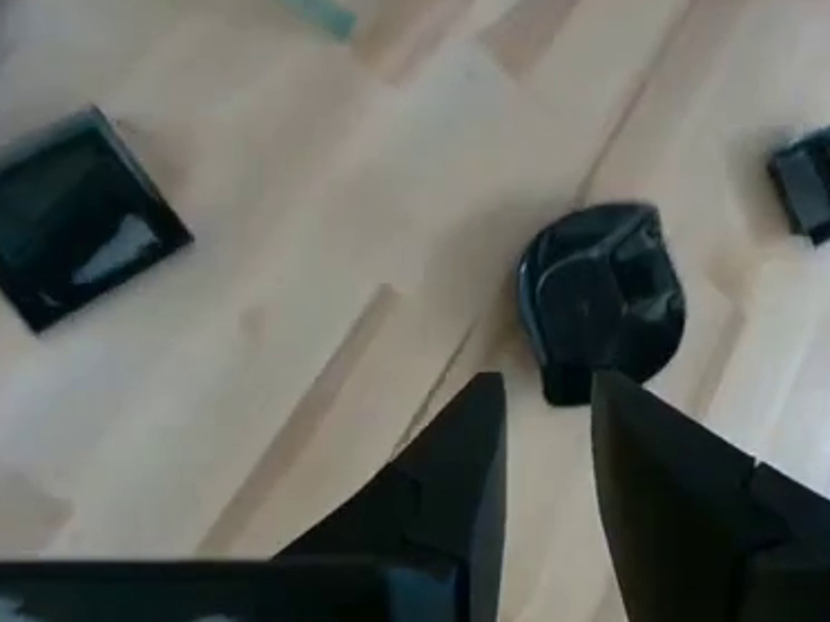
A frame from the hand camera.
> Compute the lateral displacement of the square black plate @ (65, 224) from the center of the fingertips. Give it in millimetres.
left 164 mm
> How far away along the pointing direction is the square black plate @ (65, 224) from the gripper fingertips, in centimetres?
15.2 cm
